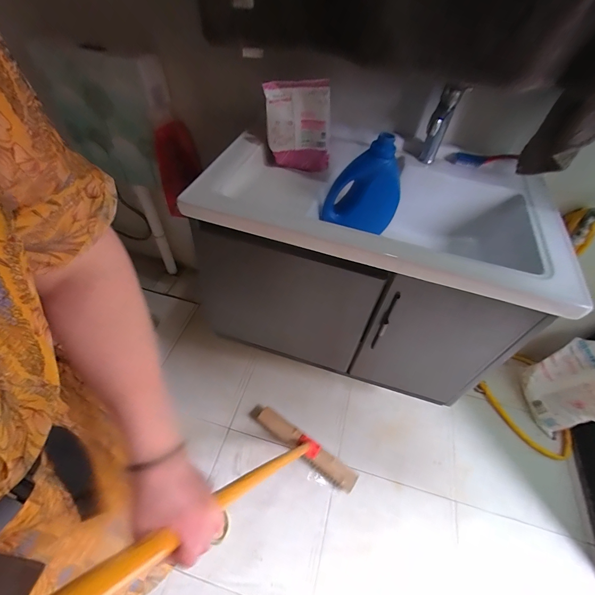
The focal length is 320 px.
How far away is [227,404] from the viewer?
120.5 centimetres

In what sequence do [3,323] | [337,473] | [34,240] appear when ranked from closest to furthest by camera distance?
[3,323]
[34,240]
[337,473]

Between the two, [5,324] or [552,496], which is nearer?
[5,324]

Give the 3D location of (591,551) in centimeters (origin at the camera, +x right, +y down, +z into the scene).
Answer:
(90.3, 78.0, 97.7)

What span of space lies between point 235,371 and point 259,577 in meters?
0.645

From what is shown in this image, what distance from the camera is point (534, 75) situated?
1.949 ft

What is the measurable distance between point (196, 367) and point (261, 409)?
0.335 meters

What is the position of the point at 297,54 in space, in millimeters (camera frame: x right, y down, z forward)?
(-1, -644, 840)

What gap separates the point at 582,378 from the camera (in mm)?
1123

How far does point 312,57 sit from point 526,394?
4.539ft

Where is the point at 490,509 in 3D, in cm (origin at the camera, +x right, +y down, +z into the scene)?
(62.6, 68.8, 103.1)

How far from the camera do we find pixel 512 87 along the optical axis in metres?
0.617

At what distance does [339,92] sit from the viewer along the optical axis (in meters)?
0.892

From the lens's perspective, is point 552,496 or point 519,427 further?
point 519,427

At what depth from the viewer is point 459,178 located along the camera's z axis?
32.60 inches

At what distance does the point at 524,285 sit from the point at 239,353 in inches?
41.15

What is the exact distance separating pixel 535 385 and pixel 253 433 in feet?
3.569

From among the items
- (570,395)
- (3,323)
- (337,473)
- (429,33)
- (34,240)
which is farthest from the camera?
(570,395)

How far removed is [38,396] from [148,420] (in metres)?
0.122

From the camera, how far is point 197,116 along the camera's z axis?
939 millimetres

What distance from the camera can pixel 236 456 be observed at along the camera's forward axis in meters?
1.091

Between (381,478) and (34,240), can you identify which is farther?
(381,478)

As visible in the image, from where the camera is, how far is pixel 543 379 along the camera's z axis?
1.211 meters
